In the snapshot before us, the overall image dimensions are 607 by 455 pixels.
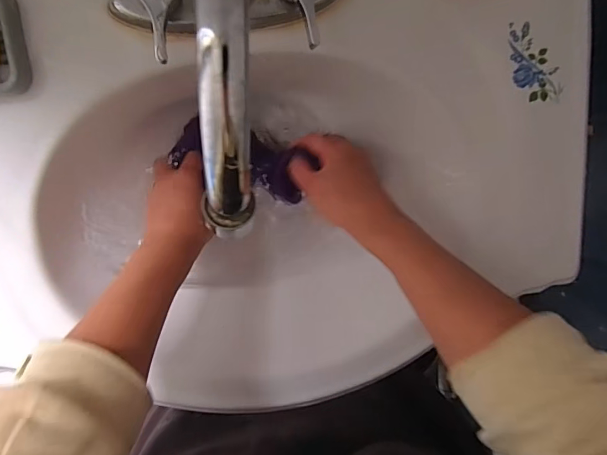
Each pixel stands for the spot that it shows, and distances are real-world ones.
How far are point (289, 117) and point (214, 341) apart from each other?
24.8 centimetres

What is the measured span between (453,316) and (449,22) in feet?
0.78

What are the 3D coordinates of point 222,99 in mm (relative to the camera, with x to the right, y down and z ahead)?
(-27, -42, 139)

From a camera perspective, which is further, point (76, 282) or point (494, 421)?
point (76, 282)

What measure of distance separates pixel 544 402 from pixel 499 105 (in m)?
0.25

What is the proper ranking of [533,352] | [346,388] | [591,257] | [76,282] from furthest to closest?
[591,257] → [346,388] → [76,282] → [533,352]

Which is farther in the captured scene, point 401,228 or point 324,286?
point 324,286

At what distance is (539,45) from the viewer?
38.0cm

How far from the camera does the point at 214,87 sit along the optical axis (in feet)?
0.45

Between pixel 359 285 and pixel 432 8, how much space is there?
0.872ft

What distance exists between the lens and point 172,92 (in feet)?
1.35

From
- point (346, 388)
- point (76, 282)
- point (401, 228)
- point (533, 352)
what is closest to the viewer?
point (533, 352)

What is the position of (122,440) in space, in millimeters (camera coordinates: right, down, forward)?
(-105, 122, 251)

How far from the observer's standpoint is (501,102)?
0.40 metres

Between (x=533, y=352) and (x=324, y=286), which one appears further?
(x=324, y=286)

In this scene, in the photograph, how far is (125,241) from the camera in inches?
17.07

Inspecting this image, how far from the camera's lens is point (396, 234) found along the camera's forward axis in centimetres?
34.5

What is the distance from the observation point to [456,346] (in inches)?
12.55

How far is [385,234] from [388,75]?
150 mm

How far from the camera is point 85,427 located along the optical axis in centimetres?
23.7

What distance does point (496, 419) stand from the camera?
29.1 centimetres

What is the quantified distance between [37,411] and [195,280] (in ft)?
0.72

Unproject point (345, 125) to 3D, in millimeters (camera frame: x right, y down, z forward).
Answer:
(44, -112, 472)
